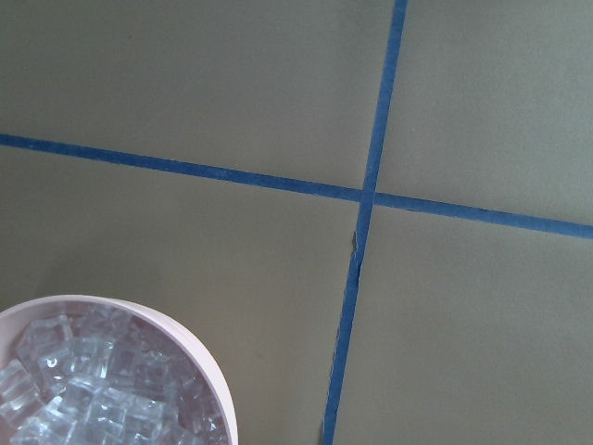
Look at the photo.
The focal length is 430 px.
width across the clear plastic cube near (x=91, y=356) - 1 inch
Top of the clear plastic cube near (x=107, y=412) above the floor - 3 inches
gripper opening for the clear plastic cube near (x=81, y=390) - 1 inch
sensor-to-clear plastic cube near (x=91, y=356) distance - 12 inches
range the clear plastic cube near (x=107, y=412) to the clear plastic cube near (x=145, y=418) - 1 inch
